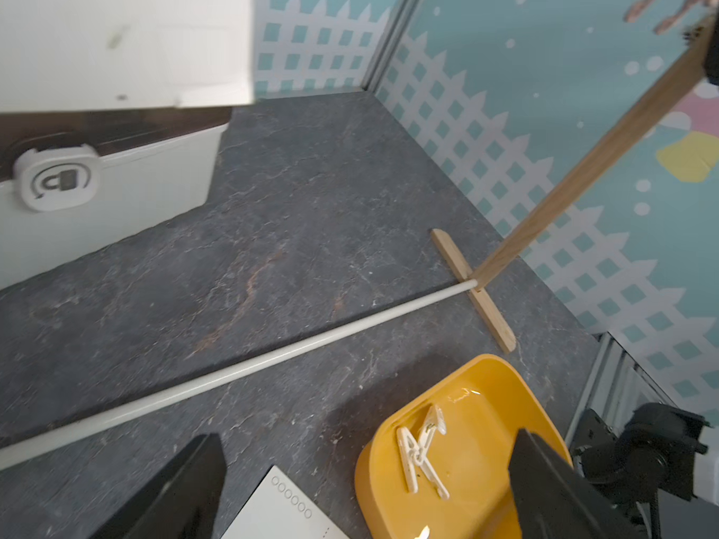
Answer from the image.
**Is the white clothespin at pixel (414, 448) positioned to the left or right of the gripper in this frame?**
right

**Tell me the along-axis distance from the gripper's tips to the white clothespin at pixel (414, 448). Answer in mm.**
190

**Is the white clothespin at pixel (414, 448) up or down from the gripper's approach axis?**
down

